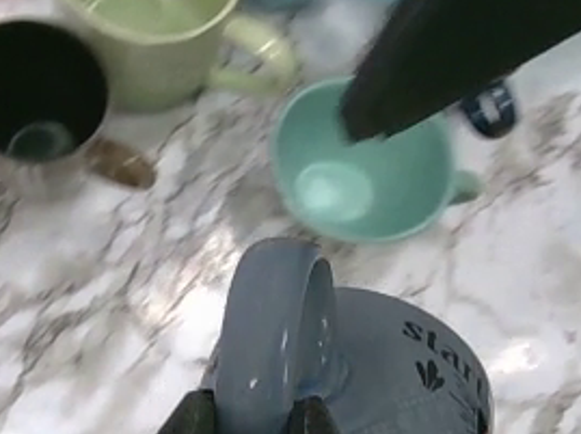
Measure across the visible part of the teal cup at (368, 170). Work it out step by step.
Physical size ≈ 8.7 cm
Endpoints: (313, 84), (408, 233)
Apparent size = sqrt((408 - 313)^2 + (233 - 84)^2) = 177 px
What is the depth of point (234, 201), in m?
0.459
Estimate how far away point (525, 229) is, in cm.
49.7
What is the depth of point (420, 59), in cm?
15.6
